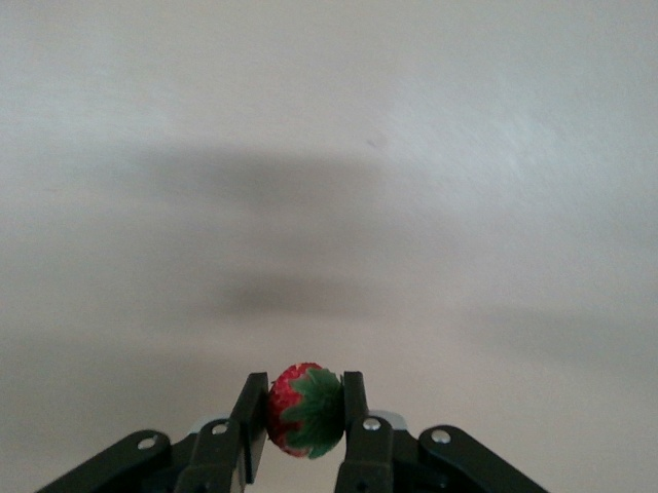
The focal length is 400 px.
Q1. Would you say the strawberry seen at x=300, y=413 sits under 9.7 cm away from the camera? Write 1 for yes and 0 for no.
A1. 0

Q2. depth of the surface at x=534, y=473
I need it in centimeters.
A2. Approximately 30.3 cm.

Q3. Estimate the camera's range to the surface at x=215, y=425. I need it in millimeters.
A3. Maybe 117 mm.

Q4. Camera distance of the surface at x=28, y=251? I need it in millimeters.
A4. Roughly 312 mm.

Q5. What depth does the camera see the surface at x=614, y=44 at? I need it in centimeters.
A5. Around 23.7 cm.

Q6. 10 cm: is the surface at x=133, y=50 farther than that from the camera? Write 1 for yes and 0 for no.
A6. 1

